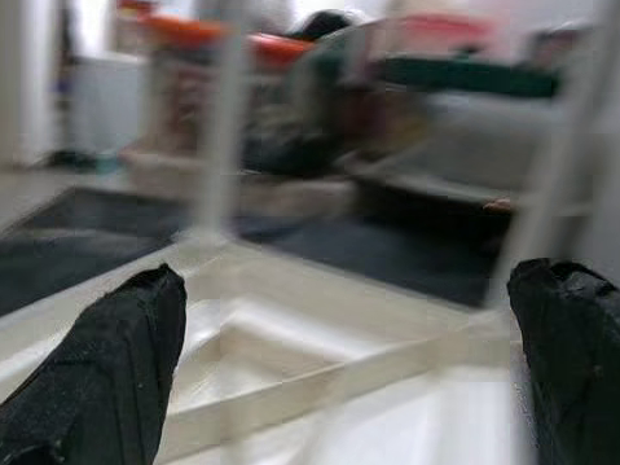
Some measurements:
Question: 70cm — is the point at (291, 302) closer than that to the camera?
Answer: Yep

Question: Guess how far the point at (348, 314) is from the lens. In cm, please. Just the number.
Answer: 43.9

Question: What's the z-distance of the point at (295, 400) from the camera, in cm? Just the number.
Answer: 31.9

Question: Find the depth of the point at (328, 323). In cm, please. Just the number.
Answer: 43.4

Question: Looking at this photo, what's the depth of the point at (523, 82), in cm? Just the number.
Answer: 85.9

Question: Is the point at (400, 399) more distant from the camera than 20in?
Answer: Nope

